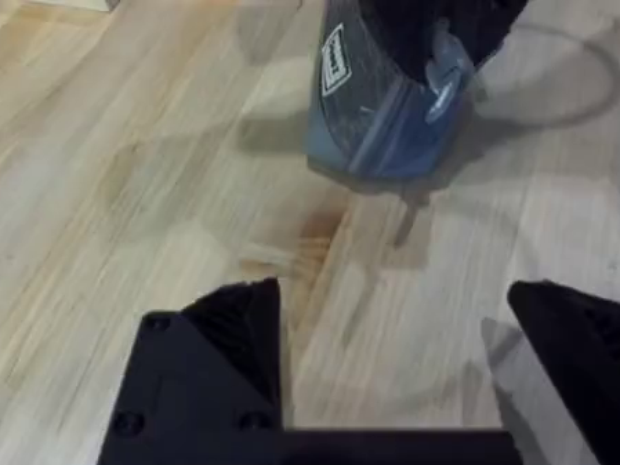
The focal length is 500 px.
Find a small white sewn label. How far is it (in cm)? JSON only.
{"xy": [336, 64], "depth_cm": 25.2}
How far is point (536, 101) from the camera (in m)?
0.306
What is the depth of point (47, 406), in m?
0.253
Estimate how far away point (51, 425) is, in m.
0.248
